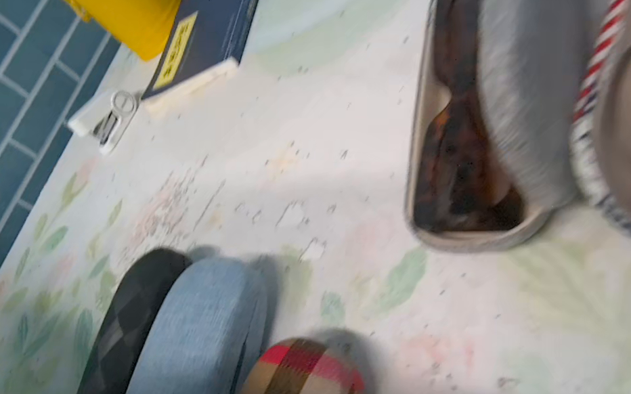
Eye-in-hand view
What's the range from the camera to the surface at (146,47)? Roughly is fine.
Around 60cm.
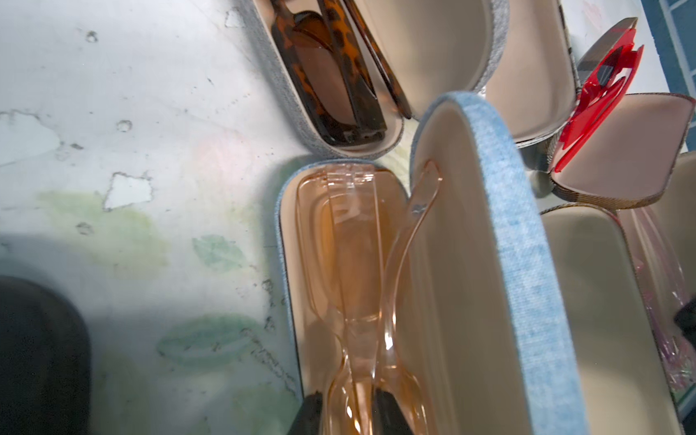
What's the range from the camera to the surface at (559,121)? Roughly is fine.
Around 16cm.
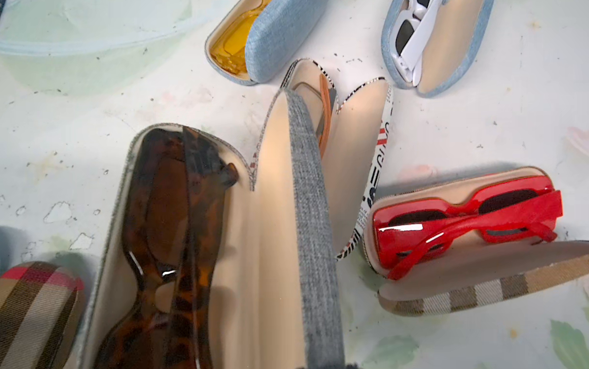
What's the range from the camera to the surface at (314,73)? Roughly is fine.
Around 30cm.
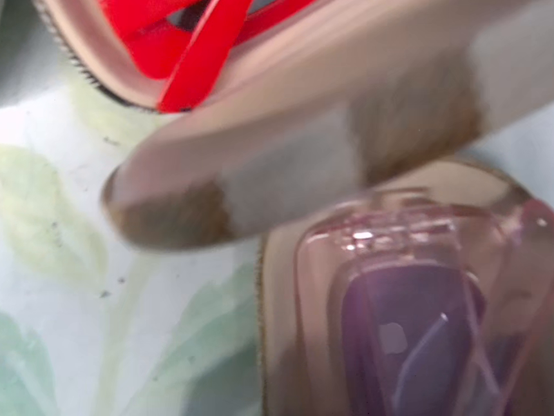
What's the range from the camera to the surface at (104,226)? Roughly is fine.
Around 11cm.
